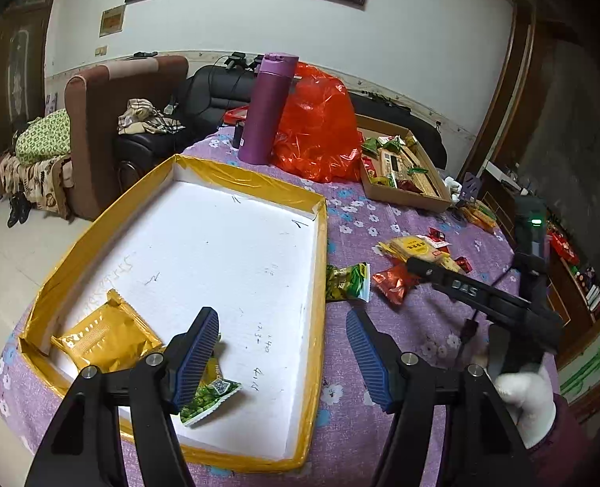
<question>Measured from the camera, is the spot at (373,375) farther than the spot at (210,123)?</question>
<answer>nope</answer>
<question>camera-to-spot at (98,173) minus camera-to-spot at (337,144)?</question>
<answer>The spot at (98,173) is farther by 501 millimeters.</answer>
<question>Camera distance of the spot at (362,163)?</question>
<answer>Estimated at 453 millimeters.</answer>
